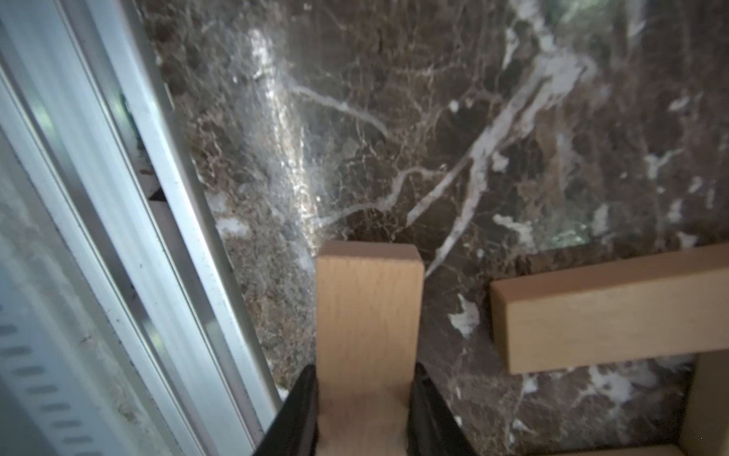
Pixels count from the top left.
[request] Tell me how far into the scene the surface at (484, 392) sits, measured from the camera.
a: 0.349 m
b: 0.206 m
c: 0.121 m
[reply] c
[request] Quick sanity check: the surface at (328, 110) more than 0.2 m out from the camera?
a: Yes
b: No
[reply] b
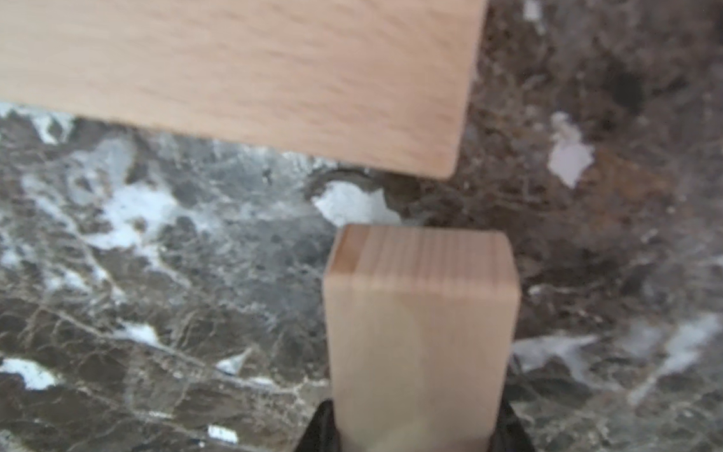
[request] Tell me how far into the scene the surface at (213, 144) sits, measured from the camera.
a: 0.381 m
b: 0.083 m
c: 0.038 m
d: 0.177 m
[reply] b
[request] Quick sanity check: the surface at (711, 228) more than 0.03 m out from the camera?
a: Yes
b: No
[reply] a
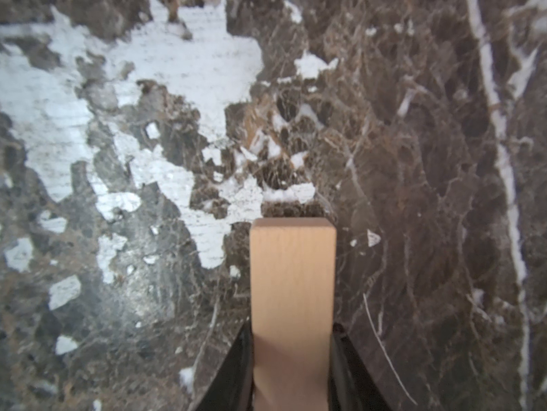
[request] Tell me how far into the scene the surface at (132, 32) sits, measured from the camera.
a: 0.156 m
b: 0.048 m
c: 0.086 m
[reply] c
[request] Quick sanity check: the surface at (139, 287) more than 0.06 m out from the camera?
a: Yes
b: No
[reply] a
